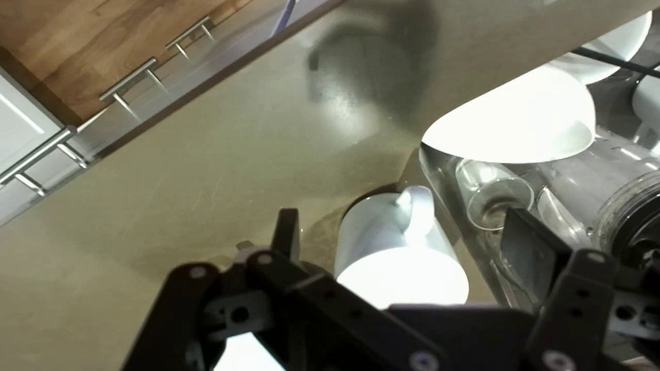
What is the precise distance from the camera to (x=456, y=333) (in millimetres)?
87

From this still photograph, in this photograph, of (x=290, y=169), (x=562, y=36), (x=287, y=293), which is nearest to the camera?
(x=287, y=293)

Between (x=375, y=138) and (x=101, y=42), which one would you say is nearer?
(x=375, y=138)

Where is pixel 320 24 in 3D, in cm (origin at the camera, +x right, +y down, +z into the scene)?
(-0.7, -9.5, 22.2)

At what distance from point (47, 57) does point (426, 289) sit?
136.2 centimetres

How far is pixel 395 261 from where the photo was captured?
0.23 metres

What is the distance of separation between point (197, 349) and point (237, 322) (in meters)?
0.03

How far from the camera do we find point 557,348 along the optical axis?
0.237ft

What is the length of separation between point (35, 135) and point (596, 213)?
49.98 inches

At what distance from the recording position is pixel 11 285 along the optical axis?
356 mm

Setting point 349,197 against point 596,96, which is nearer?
point 349,197

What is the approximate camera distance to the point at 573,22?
8.60 inches

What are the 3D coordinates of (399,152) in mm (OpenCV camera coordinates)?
(48, -24, 269)

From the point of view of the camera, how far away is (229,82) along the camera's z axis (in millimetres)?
242

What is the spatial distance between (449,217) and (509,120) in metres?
0.12

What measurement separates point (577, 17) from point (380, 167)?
0.15m

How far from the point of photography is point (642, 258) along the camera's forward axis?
0.29 metres

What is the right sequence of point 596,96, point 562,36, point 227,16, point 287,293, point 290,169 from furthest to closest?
point 227,16
point 596,96
point 290,169
point 562,36
point 287,293

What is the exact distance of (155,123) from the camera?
26.1 cm

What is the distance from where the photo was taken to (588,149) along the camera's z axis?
1.213 feet

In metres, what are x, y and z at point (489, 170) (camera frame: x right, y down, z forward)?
(0.184, -0.019, 0.443)

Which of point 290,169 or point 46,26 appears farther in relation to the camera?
point 46,26

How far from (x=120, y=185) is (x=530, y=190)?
401 mm
